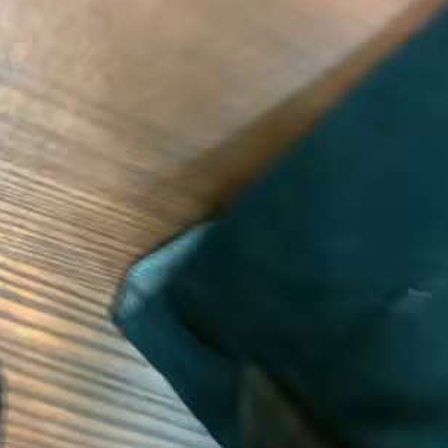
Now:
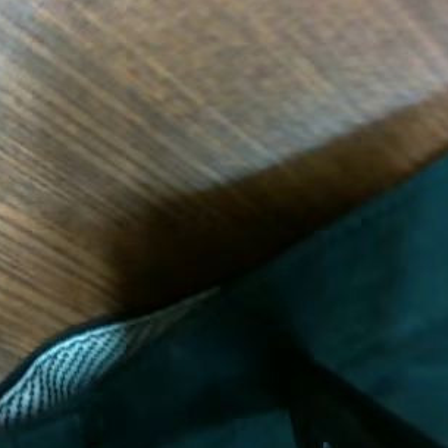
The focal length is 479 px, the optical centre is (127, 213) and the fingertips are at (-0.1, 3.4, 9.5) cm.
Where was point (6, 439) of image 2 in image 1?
[135, 322]
